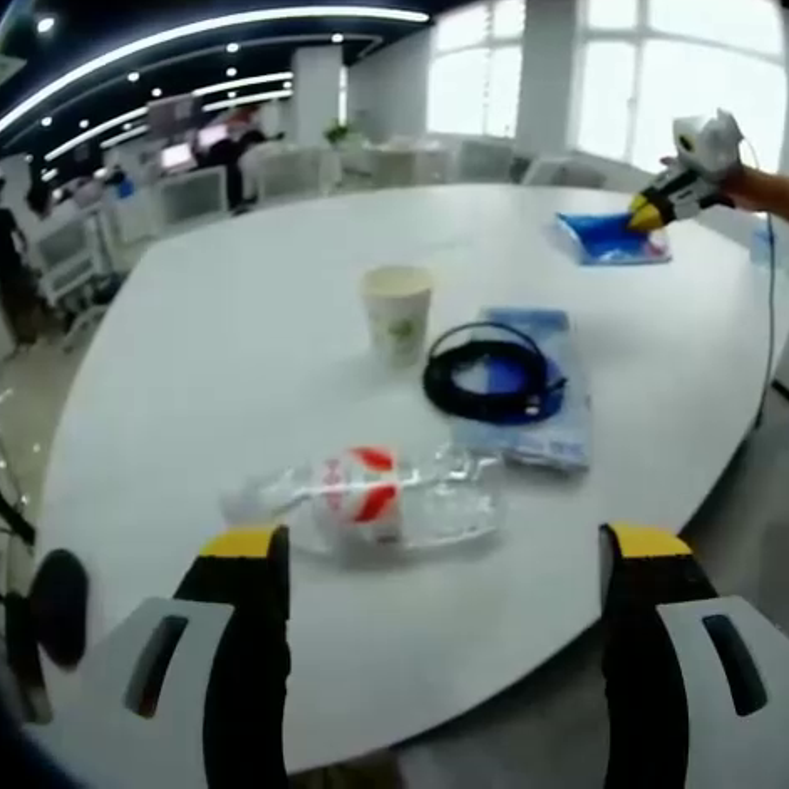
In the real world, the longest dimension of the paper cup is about 3.7 in.
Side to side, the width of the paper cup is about 2.3 in.
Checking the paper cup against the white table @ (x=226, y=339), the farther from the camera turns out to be the white table.
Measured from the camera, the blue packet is 13.4 in away.
